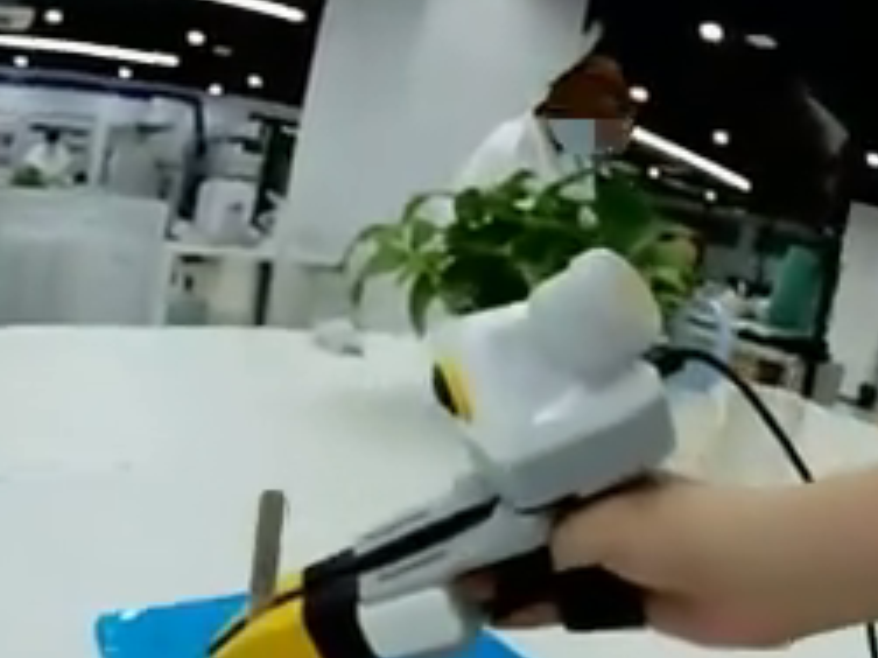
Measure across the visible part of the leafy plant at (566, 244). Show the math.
Actual size ≈ 40.6 cm
Edges: (347, 260), (686, 236)
Apparent size = √((686 - 347)² + (260 - 236)²) = 340 px
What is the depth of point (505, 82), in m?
3.348
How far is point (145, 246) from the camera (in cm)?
163.6
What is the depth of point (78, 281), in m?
1.559
